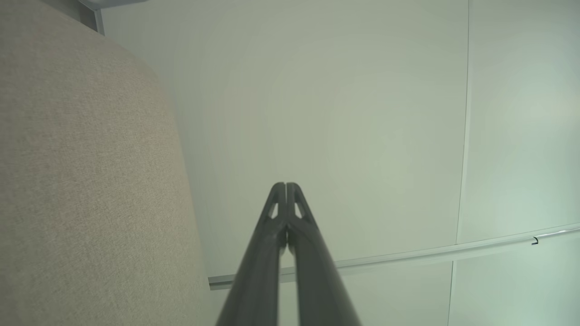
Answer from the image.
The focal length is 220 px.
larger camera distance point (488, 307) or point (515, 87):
Point (488, 307).
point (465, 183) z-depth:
76.7cm.
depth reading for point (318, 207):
77.4cm.
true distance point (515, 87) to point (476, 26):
24.6cm.
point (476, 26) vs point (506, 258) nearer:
Point (476, 26).
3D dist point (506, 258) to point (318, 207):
78.7cm.
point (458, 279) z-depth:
83.6cm.
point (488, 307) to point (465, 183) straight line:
57.1cm.
